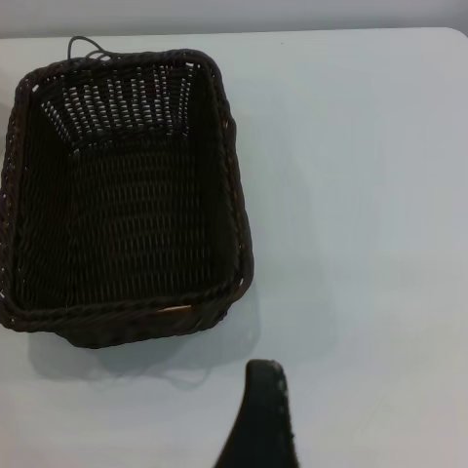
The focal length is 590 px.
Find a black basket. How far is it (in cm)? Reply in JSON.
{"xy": [126, 195], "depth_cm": 59.4}
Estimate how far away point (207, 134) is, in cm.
56.2
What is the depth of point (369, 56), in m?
0.703
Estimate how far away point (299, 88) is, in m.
0.678
